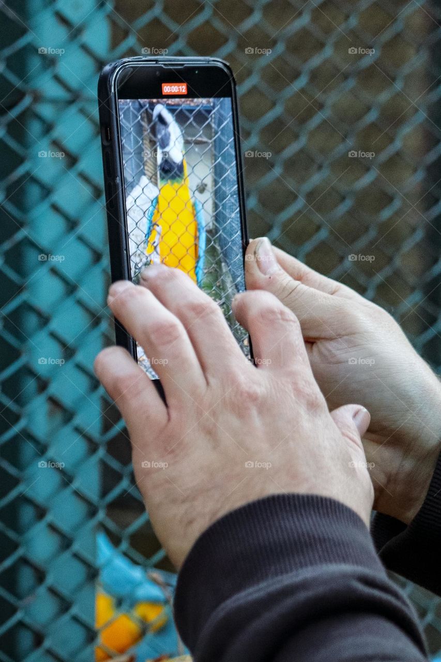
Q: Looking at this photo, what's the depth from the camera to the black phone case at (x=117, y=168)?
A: Its depth is about 41.3cm.
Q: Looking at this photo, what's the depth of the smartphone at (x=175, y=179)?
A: Its depth is about 42.8cm.
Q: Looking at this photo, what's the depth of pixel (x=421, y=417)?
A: Its depth is about 45.6cm.
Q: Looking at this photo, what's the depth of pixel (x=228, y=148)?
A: Its depth is about 43.5cm.
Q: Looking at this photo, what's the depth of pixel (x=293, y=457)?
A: Its depth is about 30.3cm.
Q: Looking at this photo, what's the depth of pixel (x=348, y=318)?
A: Its depth is about 46.0cm.
